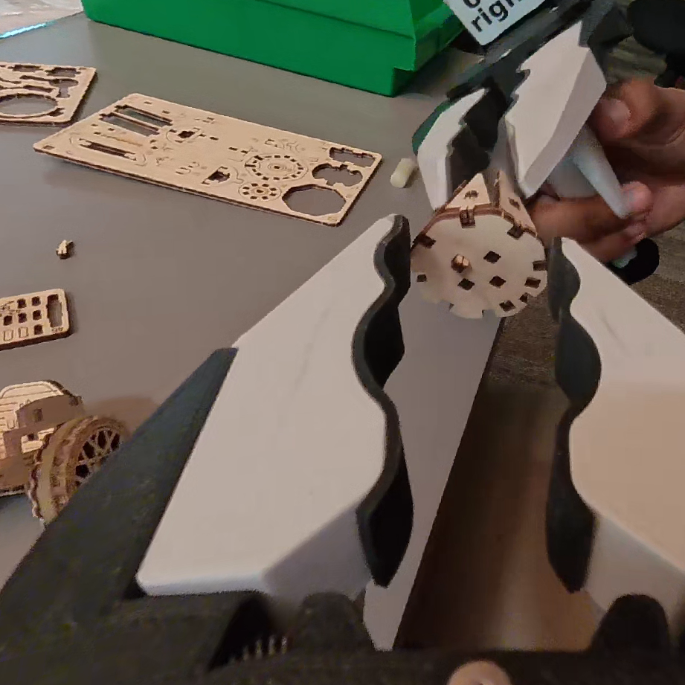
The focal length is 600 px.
> I'm checking: the spot at (584, 91) further than 9.1 cm from the camera? Write 1 for yes and 0 for no.
1
> At what distance from the camera does the spot at (213, 569) appear, in centimeters? Round it.
Approximately 7 cm.
> Between the spot at (472, 558) and the spot at (213, 569), how far is it, in centimeters? Round it.
Approximately 14 cm.
> How much distance separates the camera from the spot at (494, 288), in centimeters? Round it.
Approximately 14 cm.
> If you measured from the camera, would the spot at (500, 550) or the spot at (167, 648) be closer?
The spot at (167, 648).
> How far off is the spot at (407, 627) from whoever took this picture, in centimeters? Round it.
Approximately 18 cm.
> The spot at (472, 558) is how far from the camera, in centimeters? Round it.
Approximately 19 cm.
